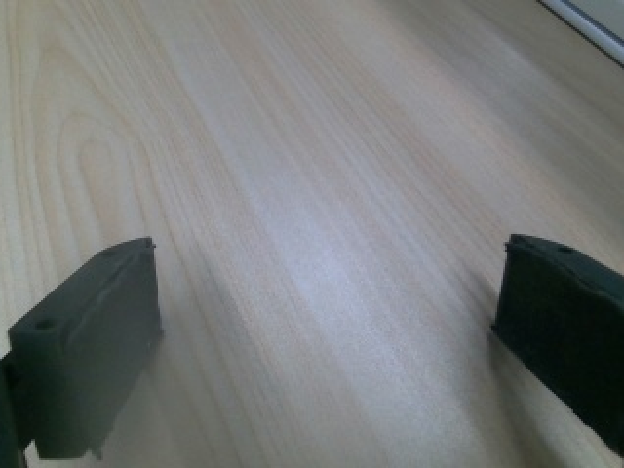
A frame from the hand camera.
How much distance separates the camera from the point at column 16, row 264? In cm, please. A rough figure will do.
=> 11 centimetres
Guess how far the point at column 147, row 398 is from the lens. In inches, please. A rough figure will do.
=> 4 inches
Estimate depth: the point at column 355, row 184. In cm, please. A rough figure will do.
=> 12 centimetres
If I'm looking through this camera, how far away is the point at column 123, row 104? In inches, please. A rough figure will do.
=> 5 inches
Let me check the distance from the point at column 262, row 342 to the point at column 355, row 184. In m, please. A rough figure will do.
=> 0.05 metres
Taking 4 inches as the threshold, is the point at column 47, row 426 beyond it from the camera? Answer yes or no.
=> no
